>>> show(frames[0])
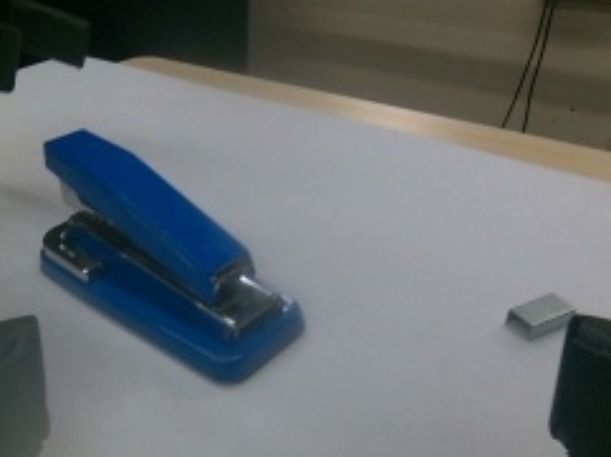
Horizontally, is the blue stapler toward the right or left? left
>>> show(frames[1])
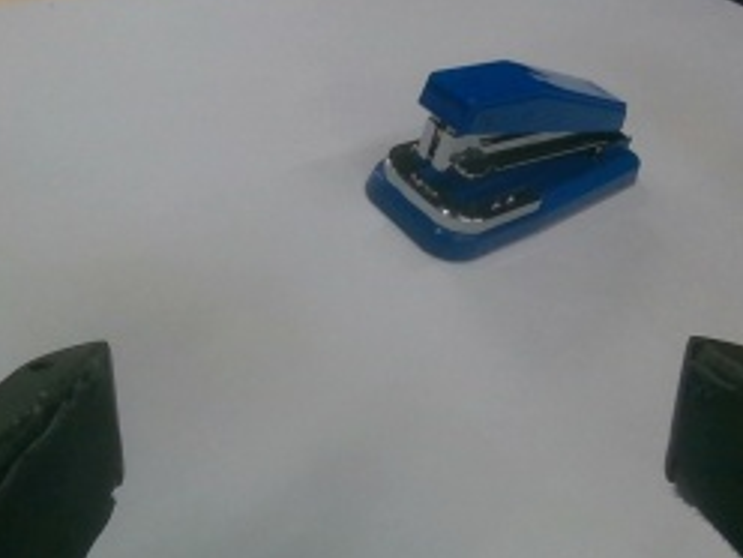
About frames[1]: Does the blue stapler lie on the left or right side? right
